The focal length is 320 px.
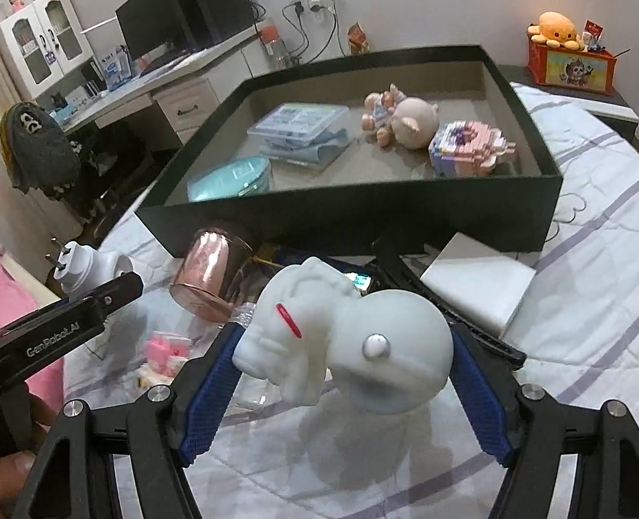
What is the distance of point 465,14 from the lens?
0.889 m

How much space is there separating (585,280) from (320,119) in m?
0.232

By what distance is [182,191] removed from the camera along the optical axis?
0.868 feet

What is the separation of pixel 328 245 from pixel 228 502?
0.518 ft

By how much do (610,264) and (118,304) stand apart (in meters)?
0.300

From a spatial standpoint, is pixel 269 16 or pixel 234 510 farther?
pixel 269 16

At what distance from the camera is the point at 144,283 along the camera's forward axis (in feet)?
0.800

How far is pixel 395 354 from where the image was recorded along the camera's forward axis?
87 mm

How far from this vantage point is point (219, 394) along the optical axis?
3.37 inches

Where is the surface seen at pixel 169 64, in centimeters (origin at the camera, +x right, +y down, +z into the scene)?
(-66.8, -82.8, 111.0)

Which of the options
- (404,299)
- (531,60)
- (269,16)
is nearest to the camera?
(404,299)

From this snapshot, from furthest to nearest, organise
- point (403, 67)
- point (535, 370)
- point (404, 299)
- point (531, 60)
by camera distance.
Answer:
point (531, 60)
point (403, 67)
point (535, 370)
point (404, 299)

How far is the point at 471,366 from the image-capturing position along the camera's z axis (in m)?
0.081

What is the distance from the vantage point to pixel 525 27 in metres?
0.821

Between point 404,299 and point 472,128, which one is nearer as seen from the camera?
point 404,299

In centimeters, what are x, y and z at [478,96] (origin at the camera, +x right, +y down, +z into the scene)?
(16.3, -17.0, 27.8)

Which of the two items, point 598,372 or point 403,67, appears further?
point 403,67

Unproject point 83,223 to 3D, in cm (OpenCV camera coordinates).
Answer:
(-180.3, -25.0, 197.8)

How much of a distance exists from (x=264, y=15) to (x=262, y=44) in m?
0.172

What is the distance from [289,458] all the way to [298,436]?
12mm

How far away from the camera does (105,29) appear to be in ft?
4.528

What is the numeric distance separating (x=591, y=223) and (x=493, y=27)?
4.087 feet

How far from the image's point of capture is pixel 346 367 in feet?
0.302
